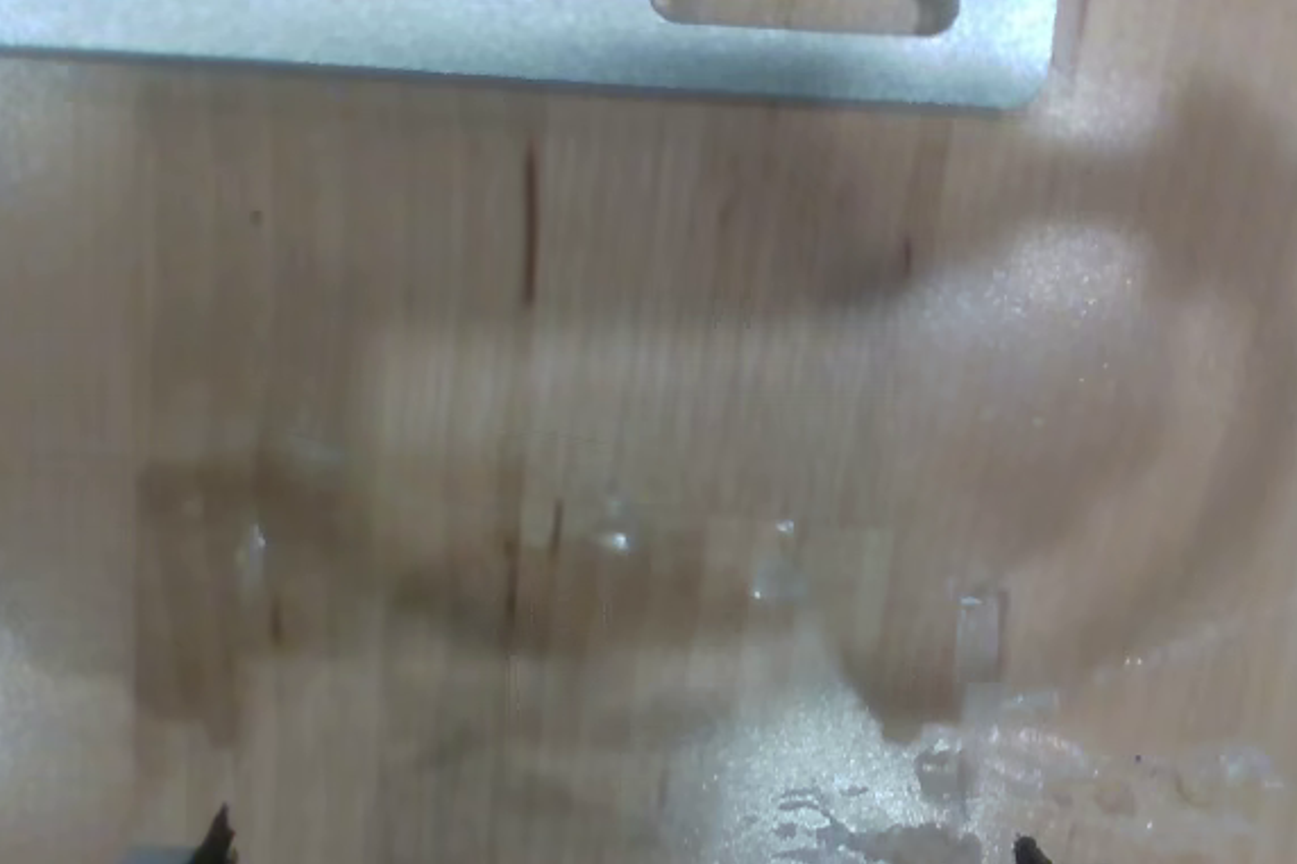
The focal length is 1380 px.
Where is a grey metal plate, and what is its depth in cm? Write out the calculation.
Location: (590, 39)
Edges: (23, 51), (1050, 51)
Apparent size = 1050 − 23 = 1027 px
Real size ≈ 10.8 cm
Depth = focal length × real size ÷ apparent size = 1380 × 10.8 ÷ 1027 = 14.5 cm
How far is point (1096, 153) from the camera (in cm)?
15.4
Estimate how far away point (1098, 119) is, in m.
0.15
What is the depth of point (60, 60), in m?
0.15
